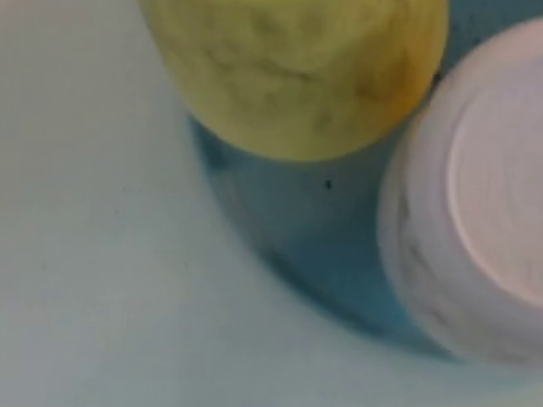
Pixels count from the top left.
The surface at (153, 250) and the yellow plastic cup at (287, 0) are 0.160 m apart.
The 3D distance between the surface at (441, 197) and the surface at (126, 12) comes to 0.191 m.
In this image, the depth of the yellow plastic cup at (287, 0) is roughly 0.195 m.
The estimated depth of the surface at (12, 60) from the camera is 0.353 m.
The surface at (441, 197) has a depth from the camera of 0.186 m.
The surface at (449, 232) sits 0.185 m from the camera.
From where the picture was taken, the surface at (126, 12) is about 0.349 m away.
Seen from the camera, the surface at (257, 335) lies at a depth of 0.331 m.
